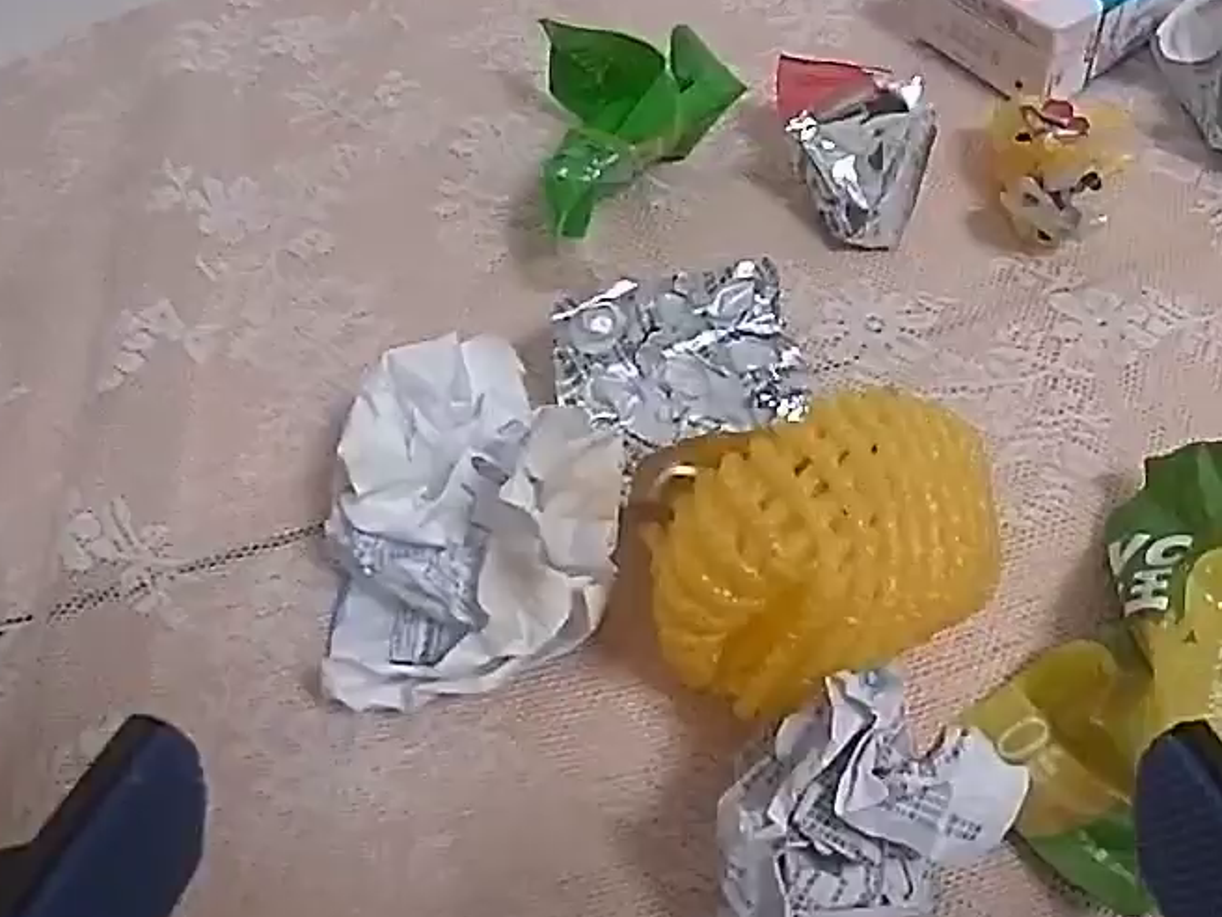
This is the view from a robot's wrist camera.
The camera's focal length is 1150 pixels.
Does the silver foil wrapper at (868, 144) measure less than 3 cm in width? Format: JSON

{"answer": false}

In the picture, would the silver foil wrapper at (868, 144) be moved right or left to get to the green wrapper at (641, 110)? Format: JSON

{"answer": "left"}

